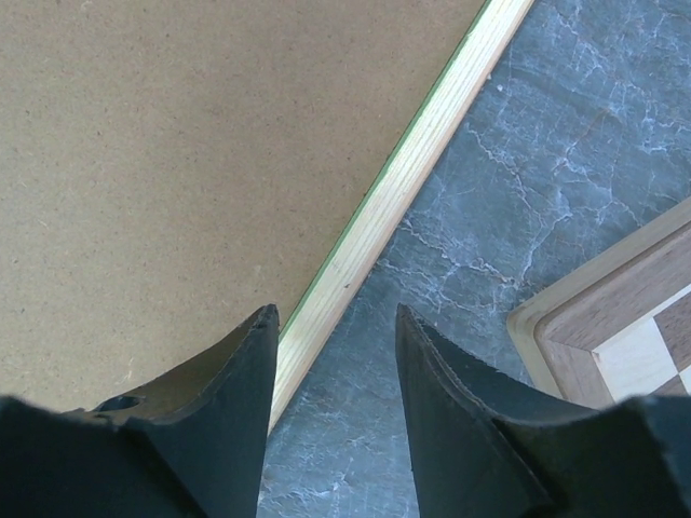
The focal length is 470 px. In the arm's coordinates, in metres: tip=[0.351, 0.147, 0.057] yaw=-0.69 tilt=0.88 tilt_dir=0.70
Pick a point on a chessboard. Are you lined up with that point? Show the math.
Chessboard: pixel (667, 318)
Spot straight below the gripper: (319, 303)
Error right in the image ~ 0.152 m
Error up in the image ~ -0.010 m
Image right, in the arm's axes = (cos(yaw), sin(yaw)) = (cos(-0.69), sin(-0.69)) = (0.771, -0.637)
Image up, in the arm's axes = (-sin(yaw), cos(yaw)) = (0.637, 0.771)
Move = error right * image right + error up * image up = 0.152 * (0.771, -0.637) + (-0.010) * (0.637, 0.771) = (0.111, -0.105) m
Target = tip + move = (0.351, 0.147) + (0.111, -0.105) = (0.462, 0.042) m
Distance to move = sqrt(0.111**2 + (-0.105)**2) = 0.153 m
Lined up (within 0.02 m)? 0.153 >= 0.02, so no
